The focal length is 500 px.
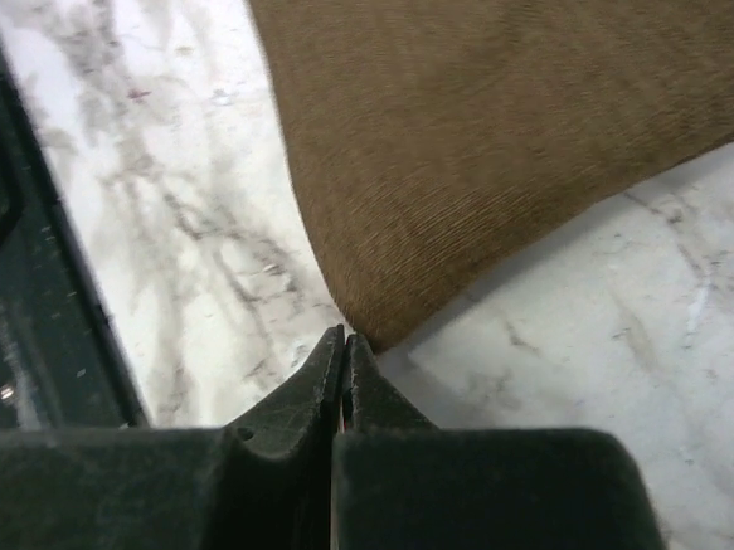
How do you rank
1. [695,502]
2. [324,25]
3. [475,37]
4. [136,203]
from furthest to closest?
1. [136,203]
2. [324,25]
3. [475,37]
4. [695,502]

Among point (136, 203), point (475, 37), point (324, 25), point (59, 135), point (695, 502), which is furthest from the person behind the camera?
point (59, 135)

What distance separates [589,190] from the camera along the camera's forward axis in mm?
122

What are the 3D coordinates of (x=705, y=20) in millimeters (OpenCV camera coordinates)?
(78, -59, 113)

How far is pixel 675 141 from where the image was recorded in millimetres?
114

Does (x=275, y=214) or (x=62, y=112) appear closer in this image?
(x=275, y=214)

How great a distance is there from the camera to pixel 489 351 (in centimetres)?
14.3

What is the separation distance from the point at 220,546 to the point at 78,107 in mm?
284

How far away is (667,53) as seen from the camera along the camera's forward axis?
116mm

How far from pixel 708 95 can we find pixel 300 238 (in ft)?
0.412

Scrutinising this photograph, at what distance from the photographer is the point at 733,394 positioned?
11.3 cm

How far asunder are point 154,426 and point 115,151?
0.133m

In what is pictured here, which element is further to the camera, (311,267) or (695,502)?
(311,267)

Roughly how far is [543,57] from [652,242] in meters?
0.057

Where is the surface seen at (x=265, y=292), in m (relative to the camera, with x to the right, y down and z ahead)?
(-0.039, 0.007, 0.187)

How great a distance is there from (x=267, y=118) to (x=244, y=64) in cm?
2.8

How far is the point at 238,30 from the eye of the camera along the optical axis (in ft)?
0.657

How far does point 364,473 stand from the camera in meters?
0.031

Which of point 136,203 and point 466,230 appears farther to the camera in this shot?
point 136,203

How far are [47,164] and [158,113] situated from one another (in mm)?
108

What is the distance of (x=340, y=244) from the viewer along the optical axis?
0.522ft

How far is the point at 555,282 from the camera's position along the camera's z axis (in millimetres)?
134

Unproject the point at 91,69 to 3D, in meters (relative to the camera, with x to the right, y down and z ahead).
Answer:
(-0.143, -0.106, 0.254)
